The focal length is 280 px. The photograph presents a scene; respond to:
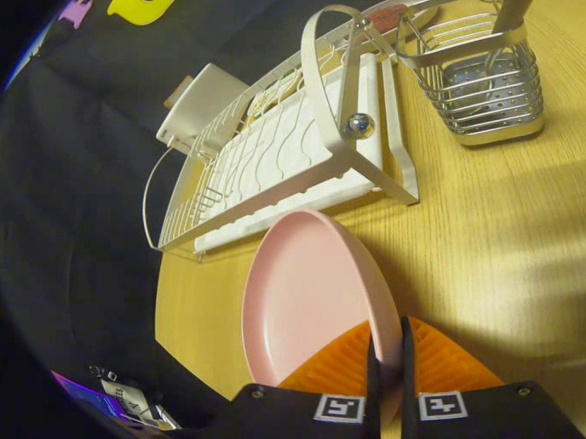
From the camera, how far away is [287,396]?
0.07m

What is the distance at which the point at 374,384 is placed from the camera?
0.261 feet

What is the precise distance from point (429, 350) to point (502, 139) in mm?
166

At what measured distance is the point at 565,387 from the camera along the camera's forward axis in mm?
64

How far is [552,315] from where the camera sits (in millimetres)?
89

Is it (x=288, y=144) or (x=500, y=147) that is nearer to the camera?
(x=500, y=147)

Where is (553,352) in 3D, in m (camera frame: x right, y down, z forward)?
(0.123, 0.085, 0.080)

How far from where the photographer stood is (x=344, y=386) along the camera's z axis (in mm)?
82

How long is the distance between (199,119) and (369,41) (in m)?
0.38

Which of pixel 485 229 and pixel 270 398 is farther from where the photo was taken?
pixel 485 229

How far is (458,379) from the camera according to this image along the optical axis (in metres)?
0.07

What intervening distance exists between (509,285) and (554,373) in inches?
2.71

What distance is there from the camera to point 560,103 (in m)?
0.12

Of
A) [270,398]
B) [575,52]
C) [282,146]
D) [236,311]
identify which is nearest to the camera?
[270,398]

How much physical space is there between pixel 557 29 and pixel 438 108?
0.728 feet

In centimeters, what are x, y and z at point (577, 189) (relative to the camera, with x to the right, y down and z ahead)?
(16.0, -2.0, 9.7)

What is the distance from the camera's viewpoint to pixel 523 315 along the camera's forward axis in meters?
0.10

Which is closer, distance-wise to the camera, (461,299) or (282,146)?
(461,299)

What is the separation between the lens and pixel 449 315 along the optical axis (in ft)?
0.45

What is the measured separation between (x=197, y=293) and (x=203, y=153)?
1.005ft

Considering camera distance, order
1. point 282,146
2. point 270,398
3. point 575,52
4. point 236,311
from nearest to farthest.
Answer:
1. point 270,398
2. point 575,52
3. point 236,311
4. point 282,146

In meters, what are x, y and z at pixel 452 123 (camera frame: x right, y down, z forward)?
(0.102, -0.075, 0.154)

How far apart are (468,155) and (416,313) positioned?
13.4 centimetres
